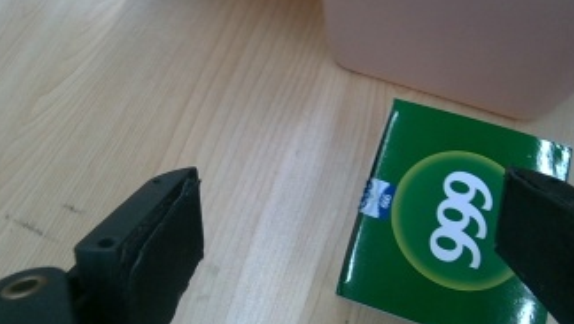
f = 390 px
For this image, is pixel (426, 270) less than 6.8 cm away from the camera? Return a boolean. false
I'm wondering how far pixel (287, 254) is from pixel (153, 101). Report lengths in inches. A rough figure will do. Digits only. 5
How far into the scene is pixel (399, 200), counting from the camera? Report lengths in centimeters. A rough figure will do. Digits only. 15
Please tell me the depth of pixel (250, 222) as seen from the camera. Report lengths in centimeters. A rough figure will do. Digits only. 24
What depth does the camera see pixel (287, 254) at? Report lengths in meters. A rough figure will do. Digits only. 0.23
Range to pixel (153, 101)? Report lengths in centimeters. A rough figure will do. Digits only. 27
